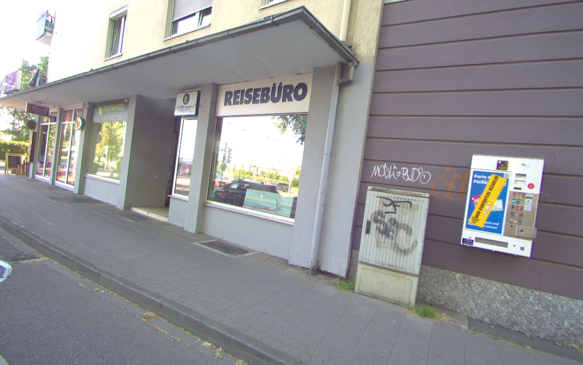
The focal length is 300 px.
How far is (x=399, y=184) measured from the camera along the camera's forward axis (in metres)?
4.11

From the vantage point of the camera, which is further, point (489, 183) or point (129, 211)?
point (129, 211)

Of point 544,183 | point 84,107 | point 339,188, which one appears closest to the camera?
point 544,183

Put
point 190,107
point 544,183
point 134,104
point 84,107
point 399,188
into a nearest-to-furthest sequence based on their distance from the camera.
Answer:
point 544,183 → point 399,188 → point 190,107 → point 134,104 → point 84,107

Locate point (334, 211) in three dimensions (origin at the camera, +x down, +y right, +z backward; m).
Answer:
(0.30, 0.63, -4.49)

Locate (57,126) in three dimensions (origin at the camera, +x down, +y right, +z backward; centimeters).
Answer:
(-254, -976, -1245)

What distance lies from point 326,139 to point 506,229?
2508 millimetres

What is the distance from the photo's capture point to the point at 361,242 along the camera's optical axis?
431 cm

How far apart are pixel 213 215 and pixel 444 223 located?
4442mm

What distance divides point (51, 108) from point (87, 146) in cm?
450

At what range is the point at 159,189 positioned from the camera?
9.24 metres

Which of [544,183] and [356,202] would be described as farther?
[356,202]

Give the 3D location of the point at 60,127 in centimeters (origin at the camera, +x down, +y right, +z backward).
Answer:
(-253, -965, -1247)

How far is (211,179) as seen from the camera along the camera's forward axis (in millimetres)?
6618

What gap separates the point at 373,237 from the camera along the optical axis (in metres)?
3.88

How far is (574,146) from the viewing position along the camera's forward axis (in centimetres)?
328

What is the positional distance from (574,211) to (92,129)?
12842 millimetres

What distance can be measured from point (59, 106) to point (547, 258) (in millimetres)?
15591

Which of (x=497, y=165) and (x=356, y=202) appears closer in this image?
(x=497, y=165)

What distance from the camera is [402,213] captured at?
375cm

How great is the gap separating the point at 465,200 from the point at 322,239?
199cm

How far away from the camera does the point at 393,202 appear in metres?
3.81

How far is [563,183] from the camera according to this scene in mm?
3313
